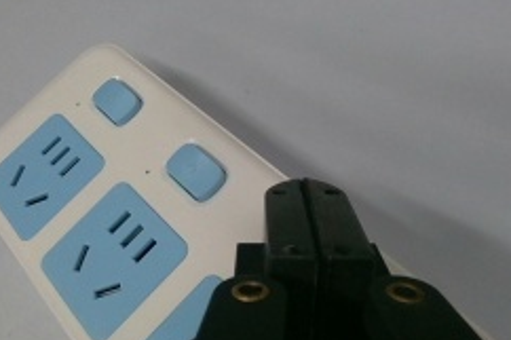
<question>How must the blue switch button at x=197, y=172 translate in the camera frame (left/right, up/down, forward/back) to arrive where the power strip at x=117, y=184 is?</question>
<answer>0.025 m left, 0.004 m down and 0.007 m forward.</answer>
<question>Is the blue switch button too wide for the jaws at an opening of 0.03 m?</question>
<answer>No.</answer>
